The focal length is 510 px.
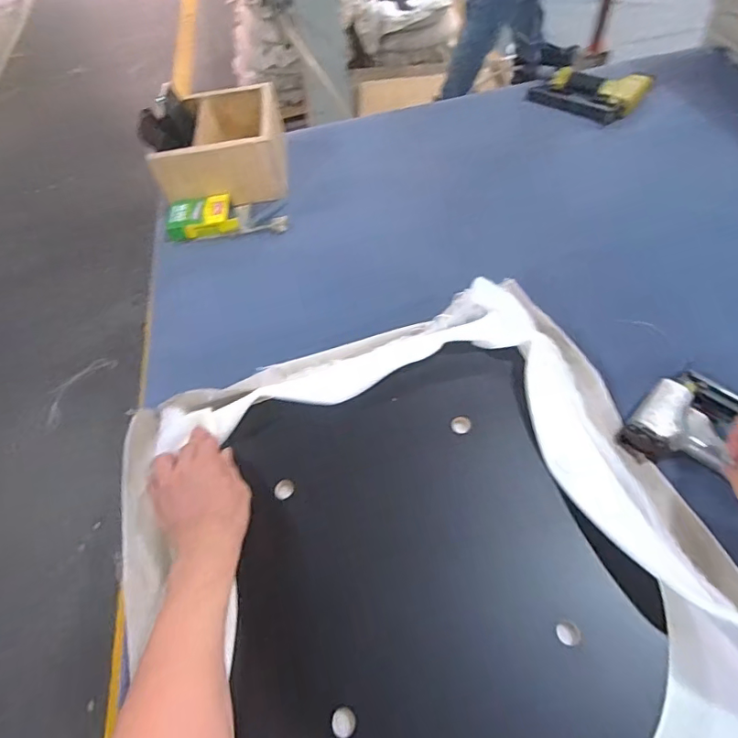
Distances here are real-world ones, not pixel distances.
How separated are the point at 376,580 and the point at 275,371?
0.291m

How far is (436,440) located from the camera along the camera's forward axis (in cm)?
62.9

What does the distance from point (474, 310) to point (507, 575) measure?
323 millimetres

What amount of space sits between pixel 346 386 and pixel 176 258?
1.537 ft

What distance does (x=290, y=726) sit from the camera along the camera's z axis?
1.639 feet

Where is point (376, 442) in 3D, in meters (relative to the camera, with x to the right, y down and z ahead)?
(0.007, 0.086, 0.634)

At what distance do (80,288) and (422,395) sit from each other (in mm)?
2112

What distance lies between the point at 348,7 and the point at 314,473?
216.4 centimetres

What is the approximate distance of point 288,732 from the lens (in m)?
0.497

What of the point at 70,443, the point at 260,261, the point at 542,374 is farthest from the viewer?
the point at 70,443

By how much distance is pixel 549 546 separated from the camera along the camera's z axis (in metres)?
0.558

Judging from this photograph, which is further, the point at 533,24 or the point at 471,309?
the point at 533,24

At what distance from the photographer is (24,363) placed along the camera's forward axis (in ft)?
6.711

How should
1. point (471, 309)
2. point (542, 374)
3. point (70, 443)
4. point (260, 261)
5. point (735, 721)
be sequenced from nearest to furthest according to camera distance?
1. point (735, 721)
2. point (542, 374)
3. point (471, 309)
4. point (260, 261)
5. point (70, 443)

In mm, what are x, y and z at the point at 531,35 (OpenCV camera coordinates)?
(557, -1153, 1696)

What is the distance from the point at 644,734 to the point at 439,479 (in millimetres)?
263

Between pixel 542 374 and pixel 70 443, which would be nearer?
pixel 542 374

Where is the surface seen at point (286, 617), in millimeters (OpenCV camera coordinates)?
(-86, 248, 543)

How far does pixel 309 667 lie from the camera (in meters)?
0.525

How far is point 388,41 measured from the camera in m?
2.070

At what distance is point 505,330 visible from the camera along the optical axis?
0.674 m

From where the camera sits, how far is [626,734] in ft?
1.566
